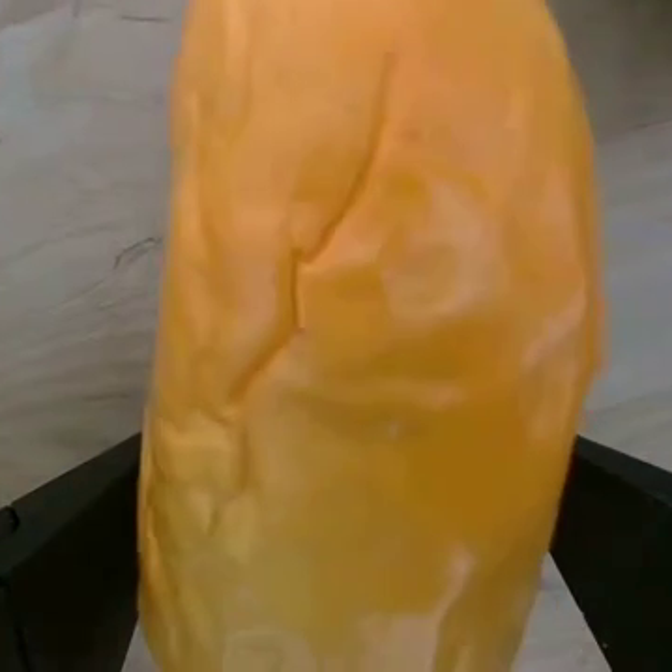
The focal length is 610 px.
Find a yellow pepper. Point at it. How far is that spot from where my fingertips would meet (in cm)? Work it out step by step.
Where the fingertips would meet: at (343, 447), depth ≈ 11.0 cm
Yellow pepper: at (367, 354), depth ≈ 7.3 cm
Forward = object depth - fingertip depth = 7.3 - 11.0 = -3.7 cm
Right of the fingertips ≈ 0.0 cm
Down from the fingertips ≈ -1.7 cm
Distance = √(forward² + right² + down²) = √((-3.7)² + 0.0² + (-1.7)²) = 4.1 cm
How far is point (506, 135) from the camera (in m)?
0.07
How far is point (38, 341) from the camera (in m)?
0.13
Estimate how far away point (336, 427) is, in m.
0.07
